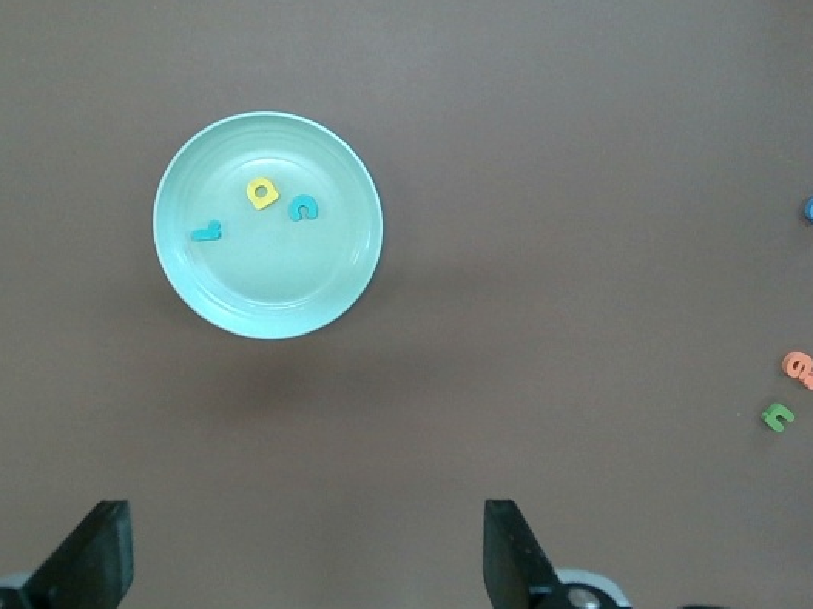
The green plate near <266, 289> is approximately 199 millimeters in width.
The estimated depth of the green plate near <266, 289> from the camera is 550 millimeters.
